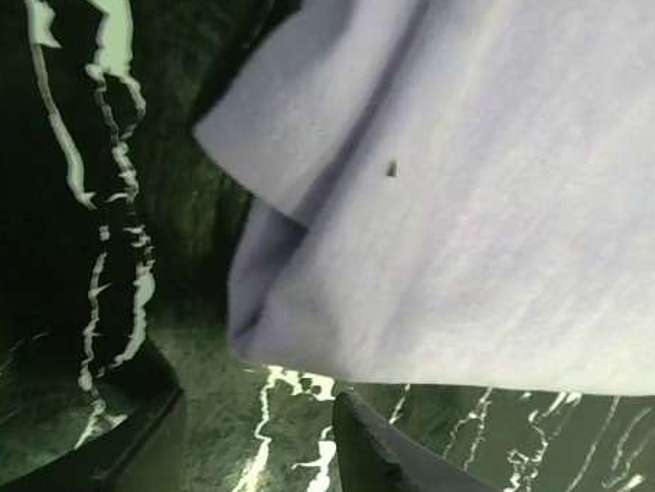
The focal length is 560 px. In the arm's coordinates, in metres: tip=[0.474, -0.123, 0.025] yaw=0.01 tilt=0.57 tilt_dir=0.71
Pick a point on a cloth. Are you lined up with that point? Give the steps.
Cloth: at (478, 160)
Going straight down, the gripper lands at: (238, 382)
Gap right in the picture: about 0.046 m
Gap up in the picture: about 0.063 m
Picture right, in the arm's axes = (cos(yaw), sin(yaw)) = (cos(0.01), sin(0.01)) = (1.000, 0.010)
Picture up, in the arm's axes = (-sin(yaw), cos(yaw)) = (-0.010, 1.000)
Move = gap right * picture right + gap up * picture up = 0.046 * (1.000, 0.010) + 0.063 * (-0.010, 1.000) = (0.045, 0.063) m
New position = tip + move = (0.474, -0.123) + (0.045, 0.063) = (0.519, -0.060) m
Length of the move = sqrt(0.045^2 + 0.063^2) = 0.077 m
Lined up (within 0.02 m)? 0.077 >= 0.02, so no
